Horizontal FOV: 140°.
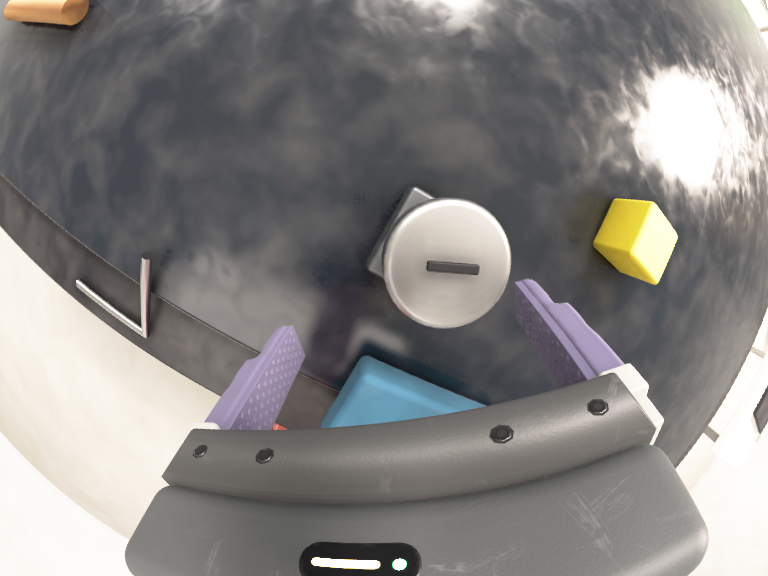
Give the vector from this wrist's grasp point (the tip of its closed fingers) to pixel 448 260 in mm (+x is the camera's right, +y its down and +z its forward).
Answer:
(21, -30, -5)

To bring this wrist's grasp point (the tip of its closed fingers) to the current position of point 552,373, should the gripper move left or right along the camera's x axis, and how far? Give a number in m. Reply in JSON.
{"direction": "right", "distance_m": 0.052}

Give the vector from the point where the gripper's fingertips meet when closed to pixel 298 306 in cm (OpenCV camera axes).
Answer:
(-7.1, -0.3, 7.0)

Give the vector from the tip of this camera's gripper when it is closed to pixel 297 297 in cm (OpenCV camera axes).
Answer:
(-7.1, -1.0, 6.8)

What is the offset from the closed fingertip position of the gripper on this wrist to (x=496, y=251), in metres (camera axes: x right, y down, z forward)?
(0.046, -0.035, -0.004)

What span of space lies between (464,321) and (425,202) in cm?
6.2

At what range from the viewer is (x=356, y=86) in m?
0.183

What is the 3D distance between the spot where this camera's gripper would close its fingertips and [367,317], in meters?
0.079

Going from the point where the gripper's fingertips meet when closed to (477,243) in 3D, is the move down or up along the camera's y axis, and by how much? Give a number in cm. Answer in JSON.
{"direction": "up", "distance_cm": 3.8}

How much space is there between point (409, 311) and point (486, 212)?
6.1cm

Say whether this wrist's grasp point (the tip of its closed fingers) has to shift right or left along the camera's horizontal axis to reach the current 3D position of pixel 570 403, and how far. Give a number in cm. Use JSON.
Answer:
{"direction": "right", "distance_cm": 2.8}

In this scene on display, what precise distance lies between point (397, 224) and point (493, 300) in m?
0.062

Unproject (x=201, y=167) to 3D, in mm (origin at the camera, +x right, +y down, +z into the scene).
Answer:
(-131, -86, 188)

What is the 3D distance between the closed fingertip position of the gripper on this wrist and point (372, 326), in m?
0.081

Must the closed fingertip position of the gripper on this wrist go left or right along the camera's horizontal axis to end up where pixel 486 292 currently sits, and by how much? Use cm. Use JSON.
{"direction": "right", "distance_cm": 4.2}

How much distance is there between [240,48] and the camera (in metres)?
0.166

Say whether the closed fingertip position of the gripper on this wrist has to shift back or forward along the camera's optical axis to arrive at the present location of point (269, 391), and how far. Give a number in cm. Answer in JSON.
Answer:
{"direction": "back", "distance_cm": 3.2}

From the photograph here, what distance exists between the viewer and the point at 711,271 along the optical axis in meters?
0.247

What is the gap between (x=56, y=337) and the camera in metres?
1.000

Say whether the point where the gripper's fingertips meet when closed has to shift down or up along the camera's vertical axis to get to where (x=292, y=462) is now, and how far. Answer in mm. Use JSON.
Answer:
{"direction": "down", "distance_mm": 20}
